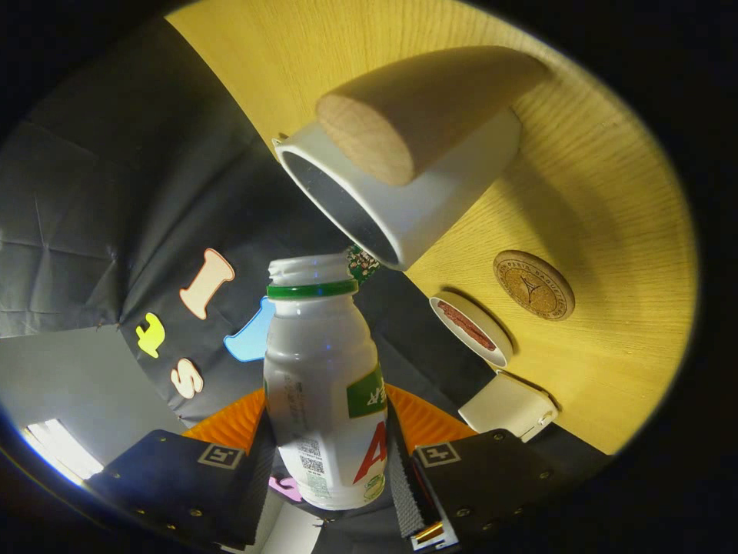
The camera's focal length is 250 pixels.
Q1. Which is nearer to the camera, would you say: the surface at 513,224 or the white plastic bottle @ 324,392?
A1. the white plastic bottle @ 324,392

Q2. Find the real distance, not the image one, between the white plastic bottle @ 324,392 and the surface at 330,337. A rough figure will do.
A2. approx. 1 inch

Q3. From where this photo was taken, how far away is the round cork coaster @ 533,285? A rough figure will do.
A3. approx. 7 inches

Q4. How far from the camera would you say the surface at 232,207 is? A rough figure will do.
A4. approx. 31 inches

Q5. Tell me the distance from the camera to the surface at 330,337. A rough figure will do.
A5. approx. 4 inches

Q6. Is the surface at 197,199 nearer the camera than the surface at 526,378, or is it the reverse?
A6. the surface at 526,378

Q7. how far away is the surface at 297,116 from the camera in this shot
A rough figure will do.
A7. approx. 11 inches

Q8. From the surface at 526,378, how far is the round cork coaster @ 533,285? A rough figure will do.
A8. approx. 12 inches

